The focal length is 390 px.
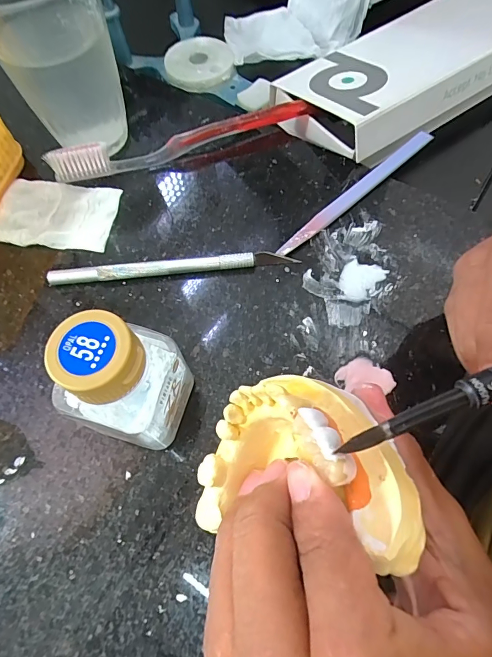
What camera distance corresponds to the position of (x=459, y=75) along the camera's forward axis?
0.836 ft

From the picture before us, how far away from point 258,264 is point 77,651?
193 millimetres

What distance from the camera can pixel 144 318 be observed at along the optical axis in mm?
214

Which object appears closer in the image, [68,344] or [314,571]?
[314,571]

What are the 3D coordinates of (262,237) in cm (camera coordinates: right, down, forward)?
(1.0, -5.4, 23.3)

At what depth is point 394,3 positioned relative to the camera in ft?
1.074

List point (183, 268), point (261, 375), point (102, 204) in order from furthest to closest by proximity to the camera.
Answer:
point (102, 204)
point (183, 268)
point (261, 375)

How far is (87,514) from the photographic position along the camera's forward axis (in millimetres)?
174

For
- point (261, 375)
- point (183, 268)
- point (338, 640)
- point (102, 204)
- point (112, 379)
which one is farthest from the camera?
point (102, 204)

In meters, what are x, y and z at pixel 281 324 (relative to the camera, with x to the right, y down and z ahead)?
(0.019, -0.002, 0.209)

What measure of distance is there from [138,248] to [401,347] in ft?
0.518

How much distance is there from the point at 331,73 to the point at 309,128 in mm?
43

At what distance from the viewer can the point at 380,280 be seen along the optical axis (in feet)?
0.711

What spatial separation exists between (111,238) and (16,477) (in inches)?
5.41

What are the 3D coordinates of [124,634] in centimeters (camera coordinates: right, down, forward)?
(-4.8, 12.2, 15.6)

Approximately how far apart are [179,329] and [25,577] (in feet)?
0.417

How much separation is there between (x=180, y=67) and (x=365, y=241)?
0.694 feet

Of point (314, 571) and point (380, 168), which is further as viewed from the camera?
point (380, 168)

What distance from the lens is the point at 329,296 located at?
0.704 feet

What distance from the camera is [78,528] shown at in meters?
0.172

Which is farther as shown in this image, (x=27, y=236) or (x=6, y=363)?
(x=27, y=236)

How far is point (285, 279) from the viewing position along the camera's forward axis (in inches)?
8.69

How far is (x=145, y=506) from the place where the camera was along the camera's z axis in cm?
17.5
